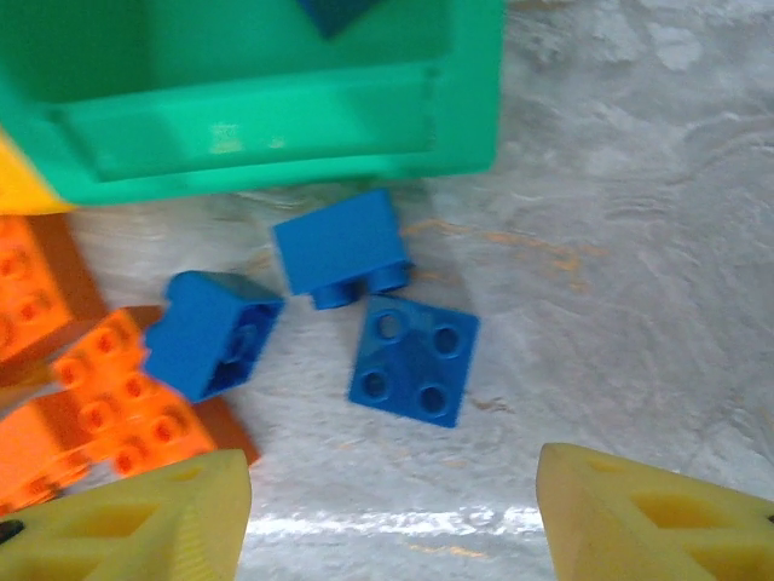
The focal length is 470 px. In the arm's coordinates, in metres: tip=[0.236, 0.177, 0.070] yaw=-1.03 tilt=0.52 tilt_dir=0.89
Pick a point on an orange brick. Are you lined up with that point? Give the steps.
Orange brick: pixel (52, 303)
Where the gripper would land: (418, 427)
Error right in the image ≈ -0.115 m
Error up in the image ≈ 0.035 m
Image right, in the arm's axes = (cos(yaw), sin(yaw)) = (cos(-1.03), sin(-1.03)) = (0.515, -0.857)
Image up, in the arm's axes = (-sin(yaw), cos(yaw)) = (0.857, 0.515)
Move = error right · image right + error up · image up = -0.115 · (0.515, -0.857) + 0.035 · (0.857, 0.515) = (-0.029, 0.117) m
Target = tip + move = (0.236, 0.177) + (-0.029, 0.117) = (0.207, 0.294) m
Distance to move = √((-0.029)² + 0.117²) = 0.121 m
Lined up (within 0.02 m)? 0.121 ≥ 0.02, so no
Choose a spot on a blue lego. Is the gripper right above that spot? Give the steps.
Blue lego: pixel (415, 354)
Where the gripper would land: (418, 427)
Error right in the image ≈ -0.001 m
Error up in the image ≈ 0.020 m
Image right, in the arm's axes = (cos(yaw), sin(yaw)) = (cos(-1.03), sin(-1.03)) = (0.515, -0.857)
Image up, in the arm's axes = (-sin(yaw), cos(yaw)) = (0.857, 0.515)
Move = error right · image right + error up · image up = -0.001 · (0.515, -0.857) + 0.020 · (0.857, 0.515) = (0.017, 0.011) m
Target = tip + move = (0.236, 0.177) + (0.017, 0.011) = (0.253, 0.188) m
Distance to move = √(0.017² + 0.011²) = 0.02025 m
Lined up (within 0.02 m)? 0.02025 ≥ 0.02, so no
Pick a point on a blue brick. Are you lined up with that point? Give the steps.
Blue brick: pixel (342, 245)
Where the gripper would land: (418, 427)
Error right in the image ≈ -0.016 m
Error up in the image ≈ 0.048 m
Image right, in the arm's axes = (cos(yaw), sin(yaw)) = (cos(-1.03), sin(-1.03)) = (0.515, -0.857)
Image up, in the arm's axes = (-sin(yaw), cos(yaw)) = (0.857, 0.515)
Move = error right · image right + error up · image up = -0.016 · (0.515, -0.857) + 0.048 · (0.857, 0.515) = (0.033, 0.038) m
Target = tip + move = (0.236, 0.177) + (0.033, 0.038) = (0.269, 0.215) m
Distance to move = √(0.033² + 0.038²) = 0.050 m
Lined up (within 0.02 m)? 0.050 ≥ 0.02, so no
